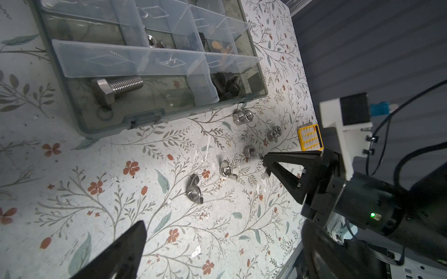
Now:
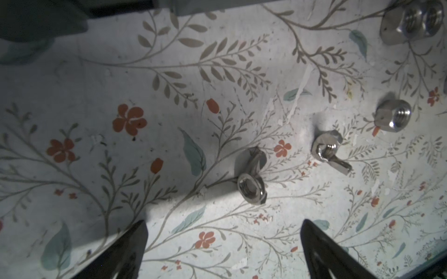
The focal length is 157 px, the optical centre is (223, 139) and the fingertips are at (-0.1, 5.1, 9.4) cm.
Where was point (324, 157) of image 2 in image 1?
[226, 175]
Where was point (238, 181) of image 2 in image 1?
[187, 193]
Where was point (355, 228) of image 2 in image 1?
[256, 215]
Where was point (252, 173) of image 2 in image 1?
[193, 184]
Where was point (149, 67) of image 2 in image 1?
[141, 143]
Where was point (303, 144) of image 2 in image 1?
[215, 170]
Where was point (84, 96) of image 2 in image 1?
[111, 159]
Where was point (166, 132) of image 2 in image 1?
[148, 172]
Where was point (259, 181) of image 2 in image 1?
[196, 187]
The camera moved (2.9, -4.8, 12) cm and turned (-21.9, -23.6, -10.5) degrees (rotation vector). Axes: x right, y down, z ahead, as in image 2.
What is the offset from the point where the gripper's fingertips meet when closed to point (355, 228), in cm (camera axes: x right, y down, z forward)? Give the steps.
Same point in image 1: (256, 215)
Lens distortion: small
Corrected for the turn = (256, 215) rotated by (21.9, 23.6, 10.5) degrees = (315, 167)
Parallax in y = 167 - 228 = -61 px
Pixels from centre = 167 - 139 = 28 px
Depth = (focal length * move down - pixels from centre * move ahead) / parallax = (157 * (-4.8) - 28 * 12) / (-61) = (-753.6 - 336) / (-61) = -1089.6 / (-61) = 17.9 cm
Right of the camera: about 15.0 cm
Down from the camera: about 9.5 cm
From the fingertips = (right, down, depth) - fingertips = (15.0, 9.5, 17.9) - (-0.1, 5.1, 9.4) = (15.1, 4.4, 8.5) cm
Between the fingers? no
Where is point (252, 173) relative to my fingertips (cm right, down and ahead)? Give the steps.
Same point in image 1: (193, 184)
Lens distortion: small
Corrected for the turn = (193, 184) rotated by (21.9, 23.6, 10.5) degrees = (257, 122)
Parallax in y = 122 - 173 = -51 px
Pixels from centre = 122 - 139 = -17 px
Depth = (focal length * move down - pixels from centre * move ahead) / parallax = (157 * (-4.8) - (-17) * 12) / (-51) = (-753.6 - (-204)) / (-51) = -549.6 / (-51) = 10.8 cm
Right of the camera = (x - centre x) * depth / focal length = (252 - 223) * 10.8 / 157 = 2.0 cm
Down from the camera = (y - centre y) * depth / focal length = (173 - 139) * 10.8 / 157 = 2.3 cm
From the fingertips = (right, down, depth) - fingertips = (2.0, 2.3, 10.8) - (-0.1, 5.1, 9.4) = (2.1, -2.8, 1.4) cm
Between the fingers? no
